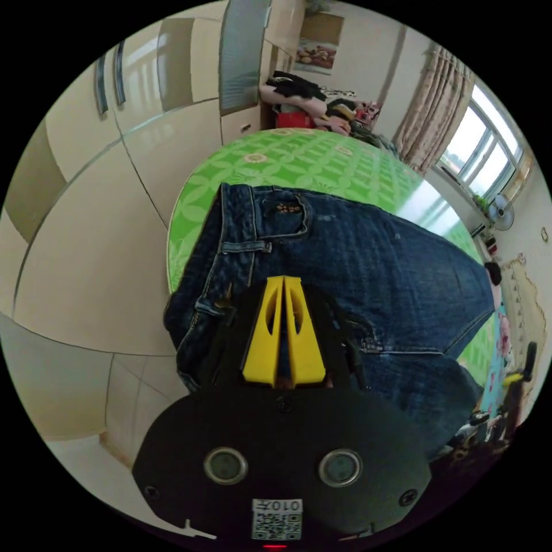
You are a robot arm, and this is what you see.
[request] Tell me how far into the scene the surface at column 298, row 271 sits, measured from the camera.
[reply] about 18.0 centimetres
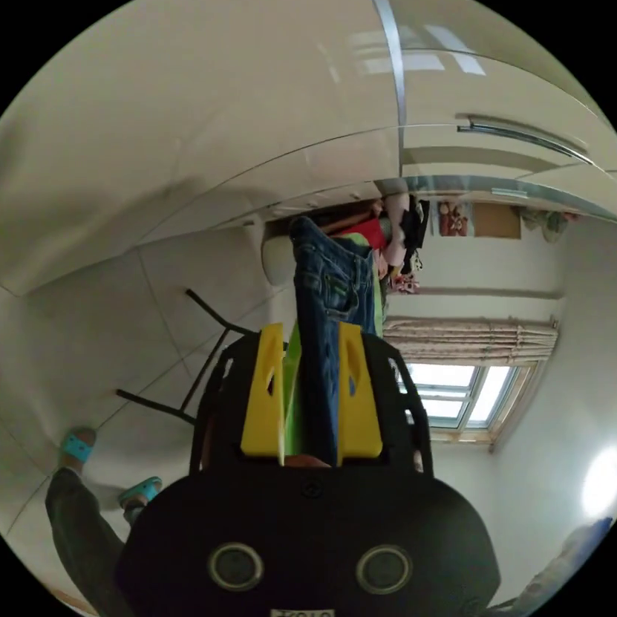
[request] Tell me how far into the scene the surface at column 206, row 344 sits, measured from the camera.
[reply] about 109.4 centimetres
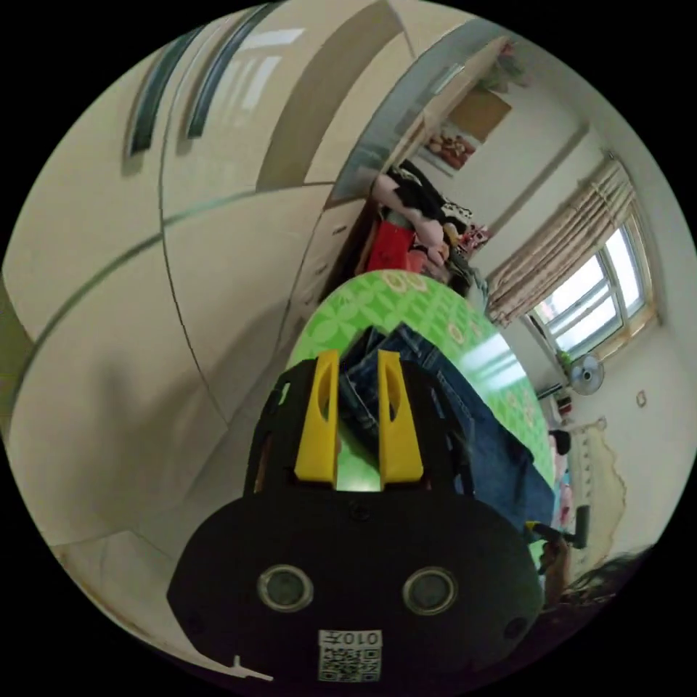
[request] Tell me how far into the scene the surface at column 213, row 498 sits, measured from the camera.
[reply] about 67.7 centimetres
